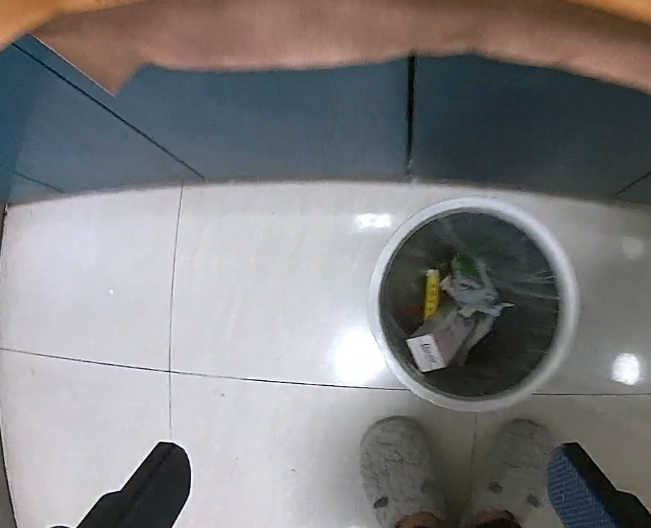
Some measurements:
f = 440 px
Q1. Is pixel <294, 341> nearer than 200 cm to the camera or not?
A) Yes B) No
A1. A

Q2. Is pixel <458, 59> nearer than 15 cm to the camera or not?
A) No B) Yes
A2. A

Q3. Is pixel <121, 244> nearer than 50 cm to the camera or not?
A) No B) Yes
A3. A

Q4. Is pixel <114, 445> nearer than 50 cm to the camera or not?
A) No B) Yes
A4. A

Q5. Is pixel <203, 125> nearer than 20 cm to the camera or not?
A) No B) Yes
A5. A

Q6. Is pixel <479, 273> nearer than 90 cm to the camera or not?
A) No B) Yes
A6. B

